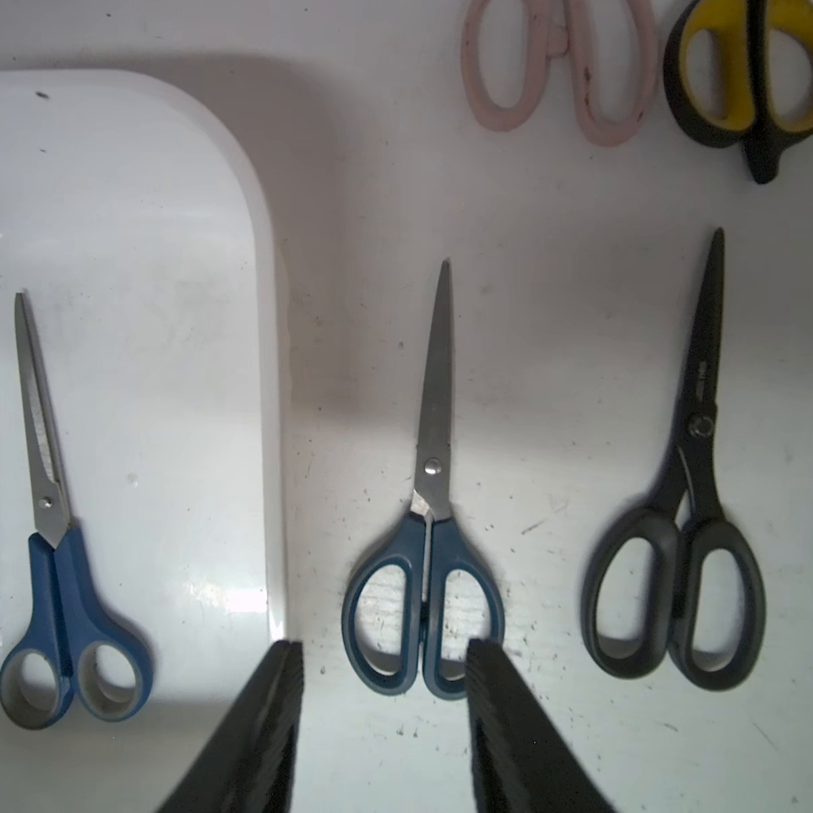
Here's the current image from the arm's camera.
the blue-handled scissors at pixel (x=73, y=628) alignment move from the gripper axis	left: 12.8 cm, down: 7.6 cm
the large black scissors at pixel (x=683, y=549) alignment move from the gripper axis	right: 12.5 cm, down: 4.5 cm
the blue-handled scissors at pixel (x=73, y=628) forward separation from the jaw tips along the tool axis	6.8 cm
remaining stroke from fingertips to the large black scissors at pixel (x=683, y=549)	8.1 cm
